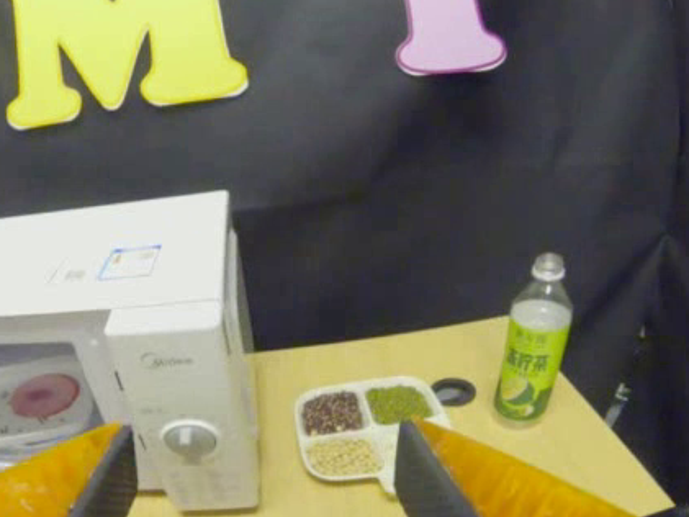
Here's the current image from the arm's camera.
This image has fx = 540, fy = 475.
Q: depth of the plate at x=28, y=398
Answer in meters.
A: 0.522
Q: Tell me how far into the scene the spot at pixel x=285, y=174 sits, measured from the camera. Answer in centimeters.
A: 74.3
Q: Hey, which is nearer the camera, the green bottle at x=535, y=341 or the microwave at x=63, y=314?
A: microwave
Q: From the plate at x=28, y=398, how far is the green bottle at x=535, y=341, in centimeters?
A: 56.6
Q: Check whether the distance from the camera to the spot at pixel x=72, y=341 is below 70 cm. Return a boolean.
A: True
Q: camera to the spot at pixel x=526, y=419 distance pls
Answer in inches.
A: 20.6
